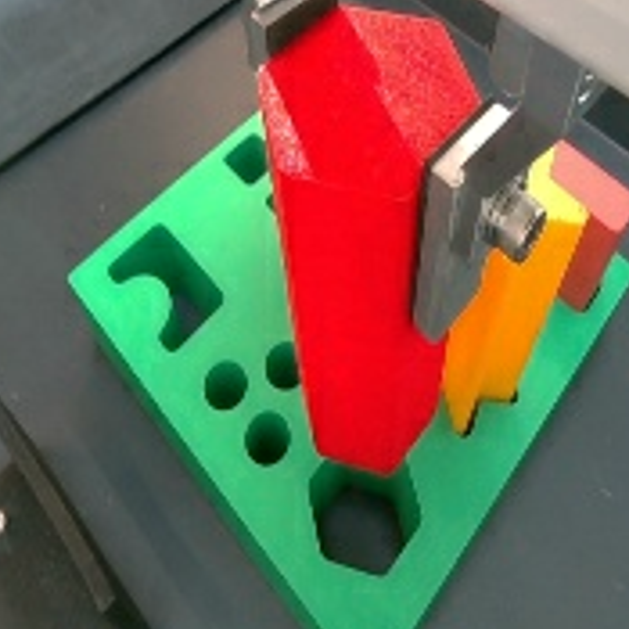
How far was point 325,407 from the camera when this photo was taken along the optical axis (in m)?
0.18

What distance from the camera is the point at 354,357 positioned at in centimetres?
15.7

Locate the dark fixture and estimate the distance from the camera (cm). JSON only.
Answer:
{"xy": [1, 612], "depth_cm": 28.3}

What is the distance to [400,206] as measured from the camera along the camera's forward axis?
116 millimetres

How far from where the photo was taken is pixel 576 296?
0.966 feet

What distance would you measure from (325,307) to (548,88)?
0.07m

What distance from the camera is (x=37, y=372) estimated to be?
351mm

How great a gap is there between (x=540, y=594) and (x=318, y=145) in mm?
242

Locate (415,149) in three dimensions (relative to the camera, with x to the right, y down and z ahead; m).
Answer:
(0.022, -0.027, 0.121)

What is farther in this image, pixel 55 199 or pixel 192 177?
pixel 55 199

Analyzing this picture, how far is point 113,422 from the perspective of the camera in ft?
1.10

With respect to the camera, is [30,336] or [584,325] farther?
[30,336]

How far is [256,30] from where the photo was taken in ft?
0.46

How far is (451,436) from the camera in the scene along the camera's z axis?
270mm

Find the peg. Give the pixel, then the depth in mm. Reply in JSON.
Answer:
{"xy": [354, 253], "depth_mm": 130}

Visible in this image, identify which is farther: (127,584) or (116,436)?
(116,436)

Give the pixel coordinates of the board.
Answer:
(163, 278)

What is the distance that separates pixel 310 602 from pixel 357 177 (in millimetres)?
167

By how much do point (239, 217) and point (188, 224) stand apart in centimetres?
2.9

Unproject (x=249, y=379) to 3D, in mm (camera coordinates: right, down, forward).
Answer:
(-33, 25, 287)
